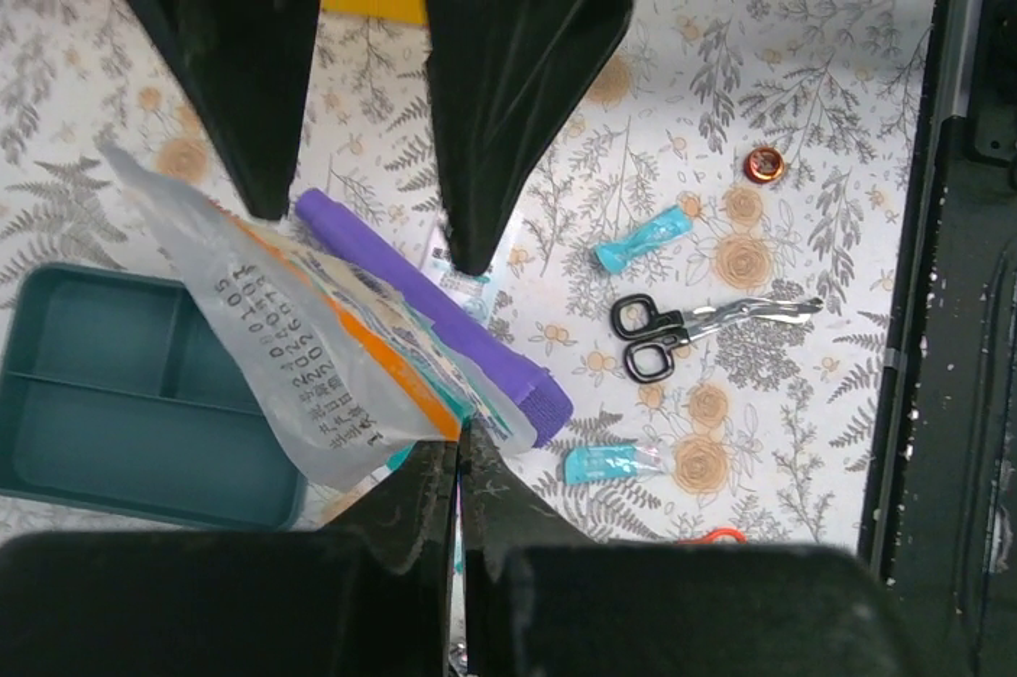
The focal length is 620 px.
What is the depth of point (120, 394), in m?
0.429
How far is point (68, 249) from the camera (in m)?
0.447
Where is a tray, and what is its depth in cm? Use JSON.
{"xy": [128, 433], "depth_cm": 42.8}
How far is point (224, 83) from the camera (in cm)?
17.3
